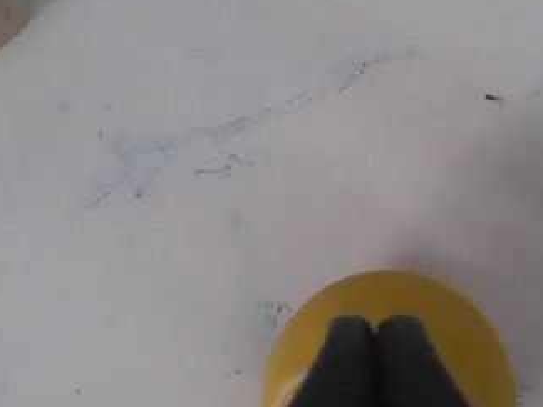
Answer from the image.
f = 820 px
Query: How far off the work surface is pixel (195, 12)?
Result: around 0.0 cm
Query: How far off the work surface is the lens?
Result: around 22.9 cm
